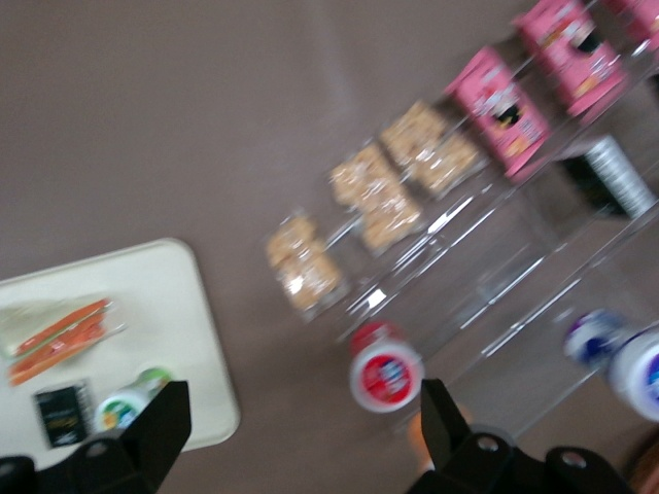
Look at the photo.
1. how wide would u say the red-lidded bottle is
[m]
0.059 meters
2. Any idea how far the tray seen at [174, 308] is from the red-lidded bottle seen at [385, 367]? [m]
0.299 meters
